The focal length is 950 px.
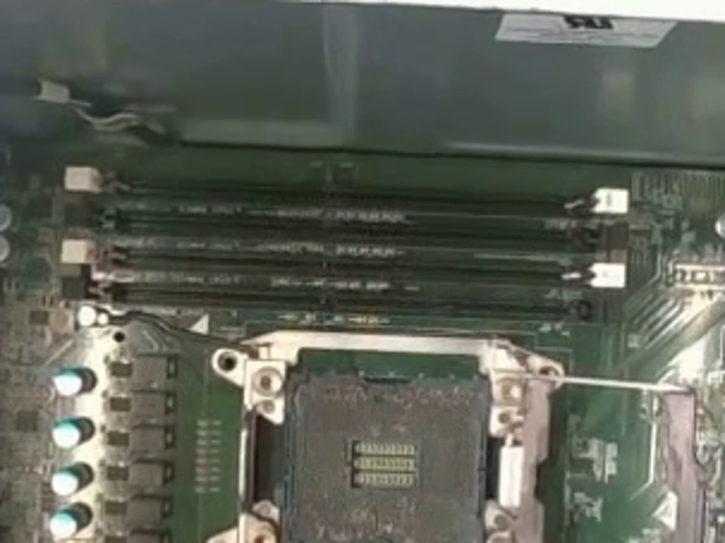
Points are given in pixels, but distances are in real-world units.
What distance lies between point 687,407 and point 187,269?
0.154m

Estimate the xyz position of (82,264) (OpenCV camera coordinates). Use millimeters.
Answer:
(-78, -2, 266)

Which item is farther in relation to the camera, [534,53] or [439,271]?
[439,271]

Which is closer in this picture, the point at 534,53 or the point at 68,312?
the point at 534,53

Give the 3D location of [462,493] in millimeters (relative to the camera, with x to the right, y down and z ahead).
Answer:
(29, 65, 274)

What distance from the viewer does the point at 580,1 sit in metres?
0.136

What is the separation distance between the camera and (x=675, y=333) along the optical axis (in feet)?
0.925

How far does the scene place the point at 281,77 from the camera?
21.8 cm

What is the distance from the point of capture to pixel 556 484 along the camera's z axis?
27.9 centimetres

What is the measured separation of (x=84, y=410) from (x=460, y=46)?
0.525 ft

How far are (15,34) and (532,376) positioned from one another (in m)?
0.163

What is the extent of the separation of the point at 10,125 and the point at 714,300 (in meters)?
0.209

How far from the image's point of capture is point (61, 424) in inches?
10.69

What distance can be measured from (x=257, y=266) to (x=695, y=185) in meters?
0.133

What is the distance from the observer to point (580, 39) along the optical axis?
18.1 centimetres

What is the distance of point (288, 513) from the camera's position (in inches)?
10.77

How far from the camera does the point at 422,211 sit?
0.282m

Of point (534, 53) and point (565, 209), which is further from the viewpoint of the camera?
point (565, 209)

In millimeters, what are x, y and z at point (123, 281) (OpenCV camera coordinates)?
(-70, 3, 279)

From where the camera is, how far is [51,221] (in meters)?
0.283

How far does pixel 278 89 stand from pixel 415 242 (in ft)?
0.239
